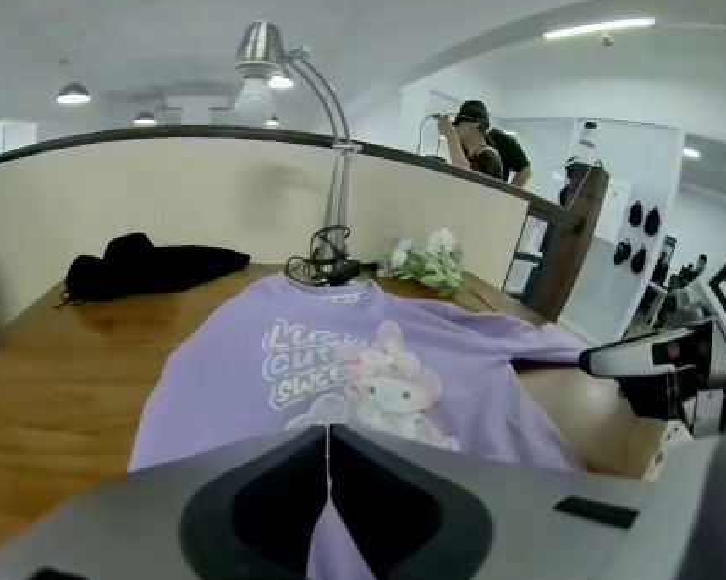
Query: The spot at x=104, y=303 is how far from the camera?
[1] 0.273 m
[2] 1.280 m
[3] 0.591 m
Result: 1
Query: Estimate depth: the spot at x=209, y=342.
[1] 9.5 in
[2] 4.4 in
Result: 1
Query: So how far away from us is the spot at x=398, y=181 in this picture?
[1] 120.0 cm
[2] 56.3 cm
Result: 2
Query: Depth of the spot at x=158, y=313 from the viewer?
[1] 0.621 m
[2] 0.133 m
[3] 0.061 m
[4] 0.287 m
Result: 4
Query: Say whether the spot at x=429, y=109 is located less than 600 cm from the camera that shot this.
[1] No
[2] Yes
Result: 2
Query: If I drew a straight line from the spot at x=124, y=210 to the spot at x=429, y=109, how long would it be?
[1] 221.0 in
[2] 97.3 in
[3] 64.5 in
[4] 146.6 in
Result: 4
